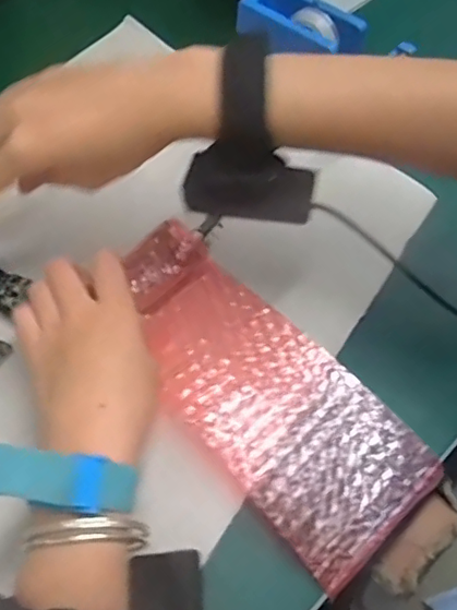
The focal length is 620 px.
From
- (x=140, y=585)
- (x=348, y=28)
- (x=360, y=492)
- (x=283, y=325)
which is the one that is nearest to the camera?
(x=140, y=585)

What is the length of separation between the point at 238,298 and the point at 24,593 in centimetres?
19.8

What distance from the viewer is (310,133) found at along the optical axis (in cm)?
31.0

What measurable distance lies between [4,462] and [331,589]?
175 mm

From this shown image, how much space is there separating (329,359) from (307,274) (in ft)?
0.20

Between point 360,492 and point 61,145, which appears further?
point 360,492

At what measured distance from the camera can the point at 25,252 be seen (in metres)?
0.41

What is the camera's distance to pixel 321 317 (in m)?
0.40

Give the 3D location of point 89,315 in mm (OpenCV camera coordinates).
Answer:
(-75, 5, 334)

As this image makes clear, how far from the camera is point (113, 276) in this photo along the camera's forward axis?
0.35 metres

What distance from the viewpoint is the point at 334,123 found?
0.996ft

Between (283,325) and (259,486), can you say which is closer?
(259,486)

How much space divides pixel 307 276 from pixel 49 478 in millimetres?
209

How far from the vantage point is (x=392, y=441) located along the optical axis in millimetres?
355

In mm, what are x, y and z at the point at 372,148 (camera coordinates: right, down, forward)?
(72, -78, 305)

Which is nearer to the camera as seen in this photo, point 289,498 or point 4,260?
point 289,498

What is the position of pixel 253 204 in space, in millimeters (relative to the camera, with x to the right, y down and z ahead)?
(13, -54, 324)

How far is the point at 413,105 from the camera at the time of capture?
0.936 feet

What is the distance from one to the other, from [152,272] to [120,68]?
0.12 metres

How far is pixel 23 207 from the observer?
41.7 centimetres

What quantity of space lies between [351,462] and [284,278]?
12.1cm

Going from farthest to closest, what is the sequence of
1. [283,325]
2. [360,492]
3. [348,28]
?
[348,28], [283,325], [360,492]

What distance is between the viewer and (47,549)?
0.873ft
